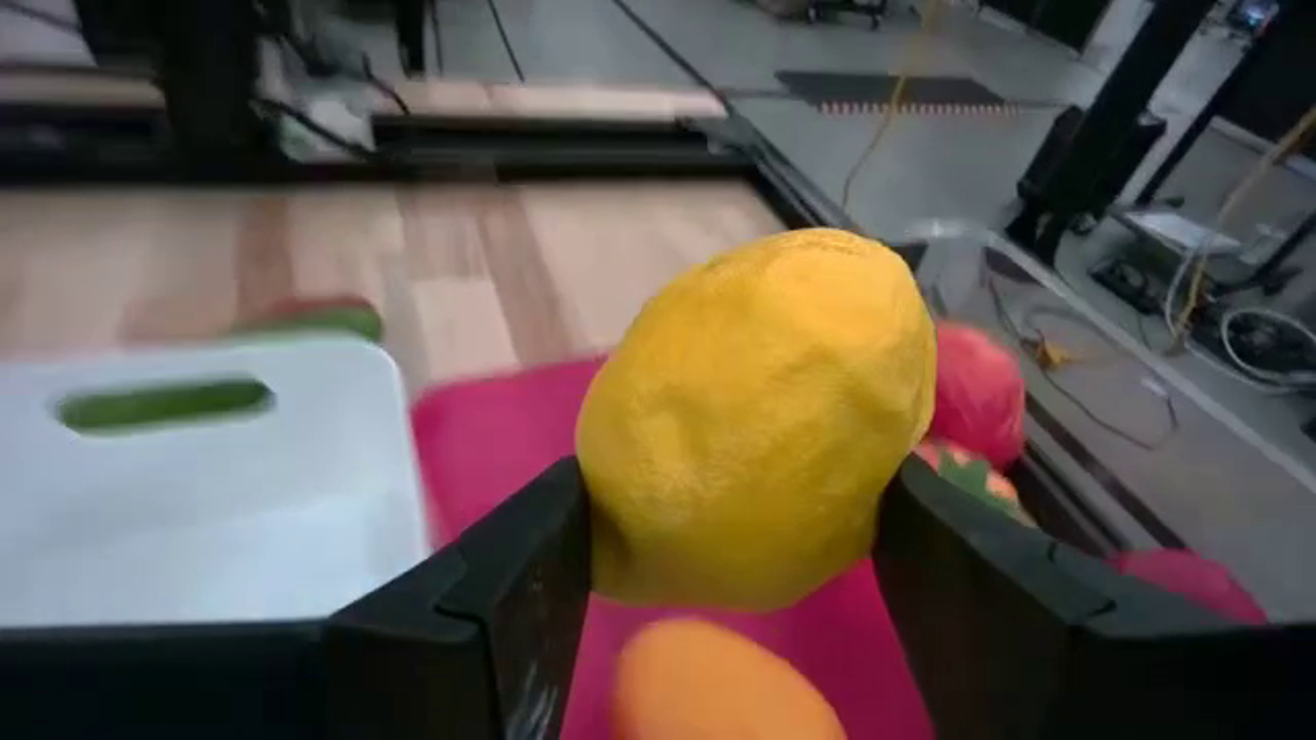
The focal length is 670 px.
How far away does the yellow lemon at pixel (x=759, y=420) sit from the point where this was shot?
8.6 cm
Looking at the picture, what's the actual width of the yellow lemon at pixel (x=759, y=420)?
5.1 cm
